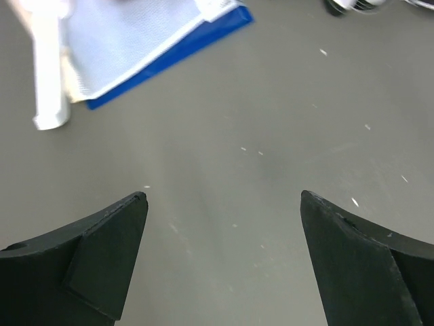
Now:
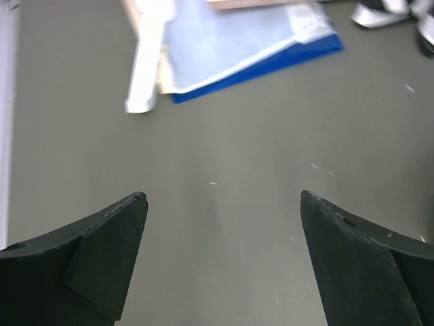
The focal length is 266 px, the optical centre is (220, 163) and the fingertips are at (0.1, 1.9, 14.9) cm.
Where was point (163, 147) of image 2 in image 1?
[87, 160]
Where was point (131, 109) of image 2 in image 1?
[41, 126]
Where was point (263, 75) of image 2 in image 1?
[176, 63]
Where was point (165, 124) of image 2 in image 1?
[84, 135]
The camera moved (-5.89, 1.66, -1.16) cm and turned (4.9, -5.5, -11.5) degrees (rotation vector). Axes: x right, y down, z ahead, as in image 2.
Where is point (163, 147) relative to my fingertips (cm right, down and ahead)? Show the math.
Match in image 1: (87, 160)
Lens distortion: small
Corrected for the turn = (87, 160) rotated by (-4.9, 5.5, 11.5) degrees = (118, 159)
Parallax in x = 118 − 163 = -45 px
Pixels from centre = 118 − 220 = -102 px
Depth = (focal length × move right − pixels from centre × move ahead) / parallax = (266 × (-5.89) − (-102) × (-1.16)) / (-45) = (-1566.74 − 118.32) / (-45) = -1685.06 / (-45) = 37.4 cm
Right of the camera = (x − centre x) × depth / focal length = (163 − 220) × 37.4 / 266 = -8.0 cm
Down from the camera = (y − centre y) × depth / focal length = (147 − 163) × 37.4 / 266 = -2.2 cm
From the fingertips = (right, down, depth) − fingertips = (-8.0, -2.2, 37.4) − (0.1, 1.9, 14.9) = (-8.1, -4.1, 22.5) cm
If I closed now, would that point be between the fingertips? no
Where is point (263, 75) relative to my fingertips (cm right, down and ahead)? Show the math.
Match in image 1: (176, 63)
Lens distortion: small
Corrected for the turn = (176, 63) rotated by (-4.9, 5.5, 11.5) degrees = (220, 85)
Parallax in x = 220 − 263 = -43 px
Pixels from centre = 220 − 220 = 0 px
Depth = (focal length × move right − pixels from centre × move ahead) / parallax = (266 × (-5.89) − 0 × (-1.16)) / (-43) = (-1566.74 − 0) / (-43) = -1566.74 / (-43) = 36.4 cm
Right of the camera = (x − centre x) × depth / focal length = (263 − 220) × 36.4 / 266 = 5.9 cm
Down from the camera = (y − centre y) × depth / focal length = (75 − 163) × 36.4 / 266 = -12.0 cm
From the fingertips = (right, down, depth) − fingertips = (5.9, -12.0, 36.4) − (0.1, 1.9, 14.9) = (5.8, -13.9, 21.5) cm
If I closed now, would that point be between the fingertips? no
